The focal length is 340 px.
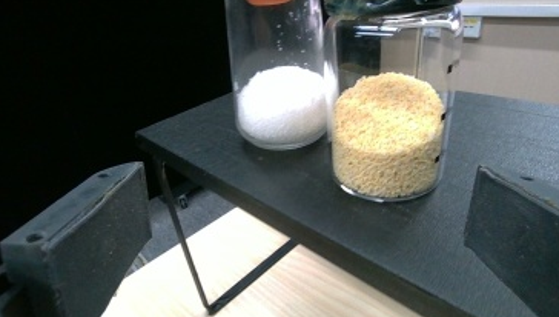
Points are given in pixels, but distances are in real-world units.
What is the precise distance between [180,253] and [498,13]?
57.34 inches

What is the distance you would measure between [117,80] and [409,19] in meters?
0.911

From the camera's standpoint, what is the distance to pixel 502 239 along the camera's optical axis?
0.080 meters

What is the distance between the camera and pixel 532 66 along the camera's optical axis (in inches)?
51.05

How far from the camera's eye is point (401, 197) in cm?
16.2

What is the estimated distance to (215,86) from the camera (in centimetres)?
106.5

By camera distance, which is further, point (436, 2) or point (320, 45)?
point (320, 45)

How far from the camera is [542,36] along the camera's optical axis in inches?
48.62

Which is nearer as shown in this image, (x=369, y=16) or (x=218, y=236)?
(x=369, y=16)

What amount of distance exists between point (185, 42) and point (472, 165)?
928 mm

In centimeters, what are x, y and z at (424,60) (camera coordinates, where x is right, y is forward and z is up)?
(5.7, 13.1, 3.8)

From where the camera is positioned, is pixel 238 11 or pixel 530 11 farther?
pixel 530 11

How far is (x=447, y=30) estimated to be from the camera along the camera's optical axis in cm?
12.8

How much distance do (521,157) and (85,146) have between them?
943 mm

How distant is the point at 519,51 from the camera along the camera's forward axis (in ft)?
4.286

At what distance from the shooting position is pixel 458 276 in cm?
12.4

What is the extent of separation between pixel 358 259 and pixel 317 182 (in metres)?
0.054

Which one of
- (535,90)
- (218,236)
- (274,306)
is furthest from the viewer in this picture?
(535,90)

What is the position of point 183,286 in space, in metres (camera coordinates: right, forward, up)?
(-0.117, 0.405, -0.155)

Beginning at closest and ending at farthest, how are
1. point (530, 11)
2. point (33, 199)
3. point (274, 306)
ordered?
point (274, 306) < point (33, 199) < point (530, 11)

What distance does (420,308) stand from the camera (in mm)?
126

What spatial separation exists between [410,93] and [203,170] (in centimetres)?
13.0

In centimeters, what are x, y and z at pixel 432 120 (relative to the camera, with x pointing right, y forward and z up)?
(6.6, 14.5, 1.6)
